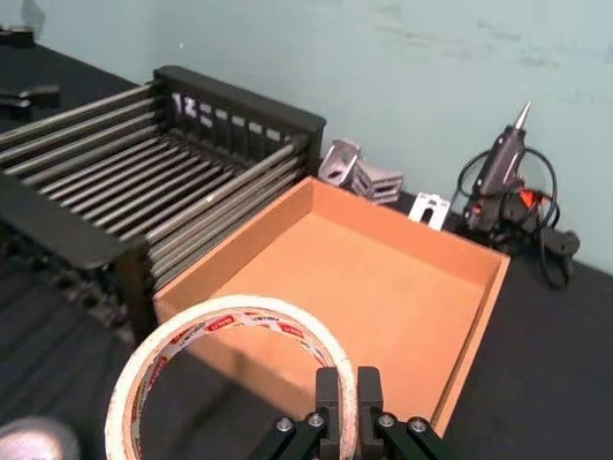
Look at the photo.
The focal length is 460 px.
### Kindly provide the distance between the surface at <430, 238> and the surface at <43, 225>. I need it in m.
I get 0.295m.

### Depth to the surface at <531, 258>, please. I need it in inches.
About 17.0in from the camera.

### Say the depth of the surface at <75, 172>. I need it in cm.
Roughly 46.7cm from the viewpoint.

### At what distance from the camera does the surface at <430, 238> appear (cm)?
About 40.0cm.

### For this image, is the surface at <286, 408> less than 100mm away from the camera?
no

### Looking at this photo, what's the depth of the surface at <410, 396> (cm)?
Close to 30.3cm.

